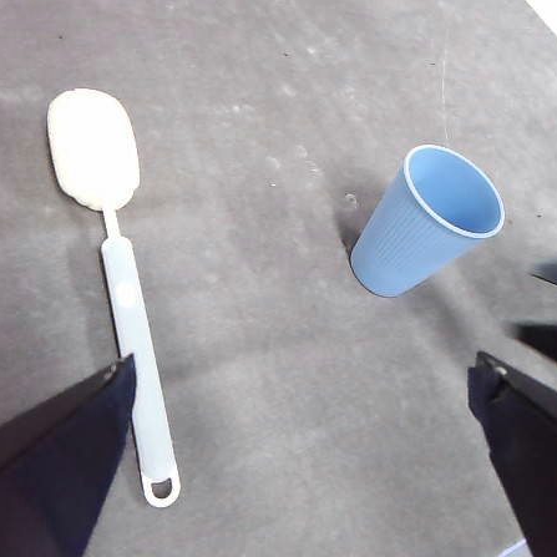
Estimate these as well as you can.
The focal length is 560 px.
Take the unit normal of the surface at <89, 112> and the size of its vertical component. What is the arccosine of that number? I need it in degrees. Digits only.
10
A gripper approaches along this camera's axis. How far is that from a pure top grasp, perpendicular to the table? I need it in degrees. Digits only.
40
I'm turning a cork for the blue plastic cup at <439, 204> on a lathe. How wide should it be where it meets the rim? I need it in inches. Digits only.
2.8
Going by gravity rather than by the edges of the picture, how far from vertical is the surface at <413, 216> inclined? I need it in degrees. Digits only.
8
